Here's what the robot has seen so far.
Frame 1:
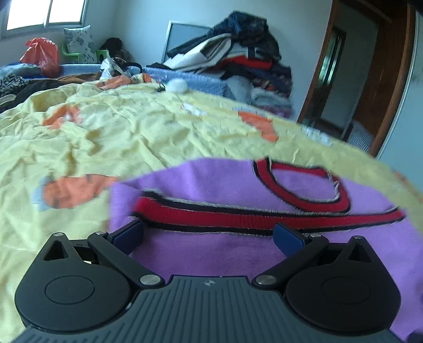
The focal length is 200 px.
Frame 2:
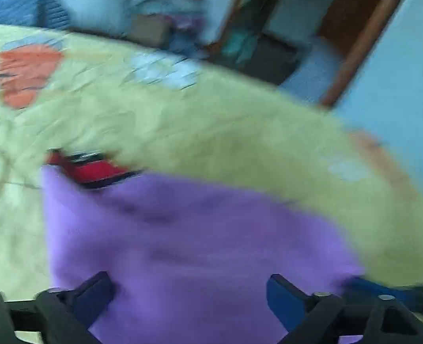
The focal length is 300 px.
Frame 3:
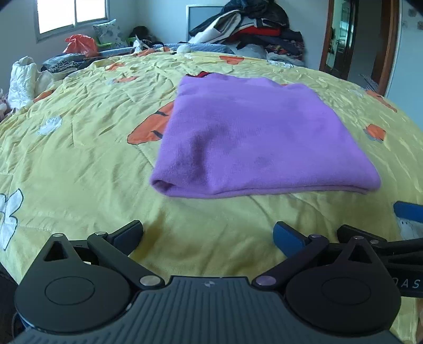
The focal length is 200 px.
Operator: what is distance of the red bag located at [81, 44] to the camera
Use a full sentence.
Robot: The depth of the red bag located at [81, 44] is 1028mm.
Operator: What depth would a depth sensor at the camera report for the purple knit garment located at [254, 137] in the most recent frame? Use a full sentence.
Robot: The z-distance from the camera to the purple knit garment located at [254, 137] in the most recent frame is 207mm.
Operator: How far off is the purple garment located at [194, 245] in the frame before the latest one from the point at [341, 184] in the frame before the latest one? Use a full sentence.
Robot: Measured point to point, the point at [341, 184] in the frame before the latest one and the purple garment located at [194, 245] in the frame before the latest one are 238mm apart.
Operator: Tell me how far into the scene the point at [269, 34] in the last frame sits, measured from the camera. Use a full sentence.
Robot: Looking through the camera, the point at [269, 34] in the last frame is about 1495mm away.
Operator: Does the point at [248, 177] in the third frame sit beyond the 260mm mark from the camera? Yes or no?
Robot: No
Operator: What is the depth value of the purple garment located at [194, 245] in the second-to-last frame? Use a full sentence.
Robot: The distance between the camera and the purple garment located at [194, 245] in the second-to-last frame comes out to 196mm.
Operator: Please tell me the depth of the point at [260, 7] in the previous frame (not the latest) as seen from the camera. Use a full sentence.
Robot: The point at [260, 7] in the previous frame (not the latest) appears at a camera distance of 3472mm.
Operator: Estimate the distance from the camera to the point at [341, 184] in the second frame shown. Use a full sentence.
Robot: Seen from the camera, the point at [341, 184] in the second frame shown lies at a depth of 349mm.
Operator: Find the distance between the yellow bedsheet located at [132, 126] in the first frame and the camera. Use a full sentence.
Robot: The yellow bedsheet located at [132, 126] in the first frame has a depth from the camera of 280mm.
